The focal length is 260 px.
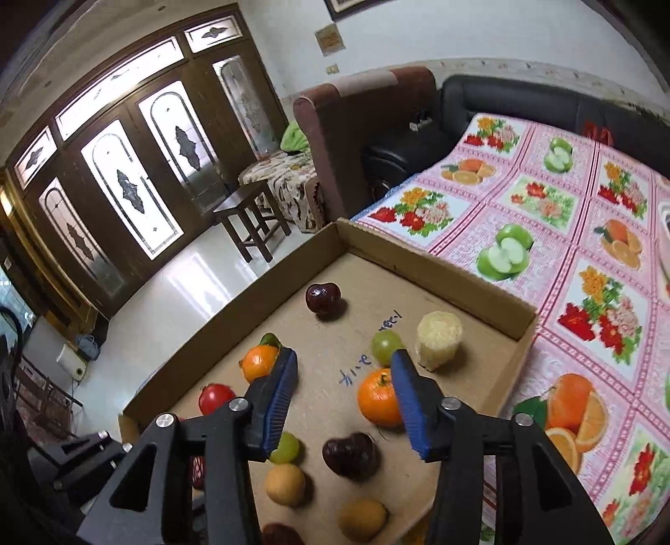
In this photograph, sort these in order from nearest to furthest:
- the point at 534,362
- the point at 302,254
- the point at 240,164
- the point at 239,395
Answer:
1. the point at 534,362
2. the point at 239,395
3. the point at 302,254
4. the point at 240,164

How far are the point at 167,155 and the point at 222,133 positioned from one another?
660mm

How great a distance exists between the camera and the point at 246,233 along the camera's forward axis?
208.4 cm

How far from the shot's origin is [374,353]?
174 millimetres

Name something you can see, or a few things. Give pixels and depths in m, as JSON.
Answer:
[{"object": "orange", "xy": [377, 403], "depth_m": 0.134}, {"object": "dark cherry", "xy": [323, 297], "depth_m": 0.209}]

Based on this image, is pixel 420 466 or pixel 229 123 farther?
pixel 229 123

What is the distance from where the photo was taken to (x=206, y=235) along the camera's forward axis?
8.479 ft

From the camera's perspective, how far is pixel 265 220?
1.905 metres

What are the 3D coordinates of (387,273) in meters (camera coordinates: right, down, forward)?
(0.042, -0.014, 0.237)

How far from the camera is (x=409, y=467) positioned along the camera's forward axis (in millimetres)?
125

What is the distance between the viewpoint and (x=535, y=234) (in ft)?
0.705

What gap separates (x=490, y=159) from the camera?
0.320 m

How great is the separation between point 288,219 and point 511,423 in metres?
2.095

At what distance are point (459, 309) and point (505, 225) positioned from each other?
0.424ft

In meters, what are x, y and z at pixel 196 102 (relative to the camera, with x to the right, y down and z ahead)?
(-1.540, -1.972, 1.865)

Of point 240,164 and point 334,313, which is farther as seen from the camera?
point 240,164

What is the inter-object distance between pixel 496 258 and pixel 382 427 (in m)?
0.184

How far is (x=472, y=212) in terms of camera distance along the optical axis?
264mm
